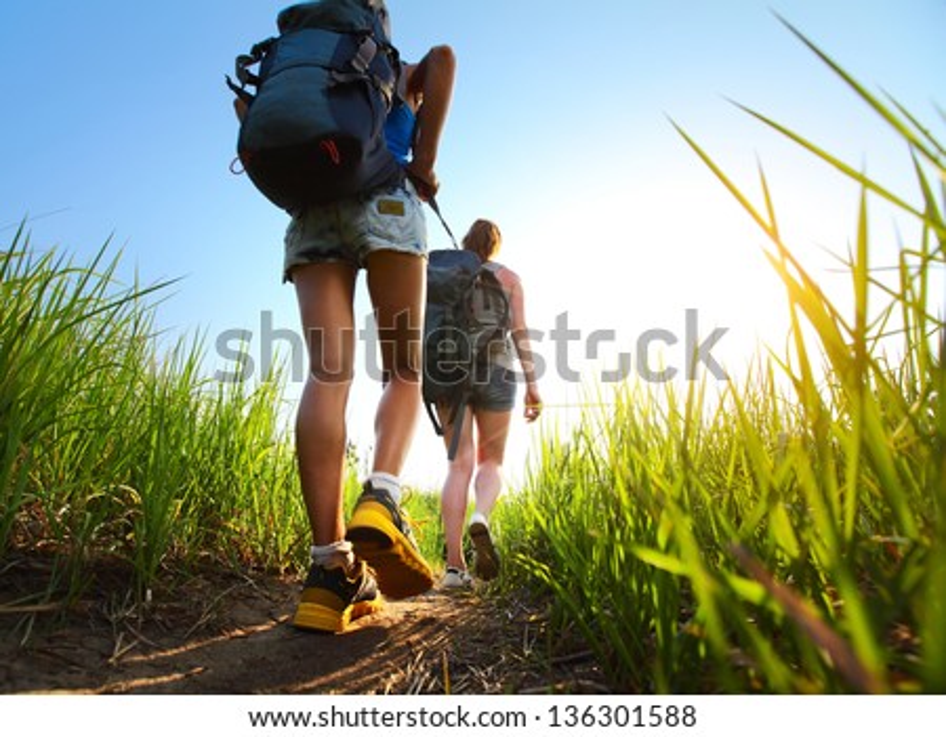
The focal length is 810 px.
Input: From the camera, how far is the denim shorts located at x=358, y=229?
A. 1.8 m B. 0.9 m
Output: A
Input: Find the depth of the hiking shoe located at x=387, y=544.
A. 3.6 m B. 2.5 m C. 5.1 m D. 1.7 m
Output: D
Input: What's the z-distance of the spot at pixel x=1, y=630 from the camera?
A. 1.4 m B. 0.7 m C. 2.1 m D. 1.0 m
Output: A
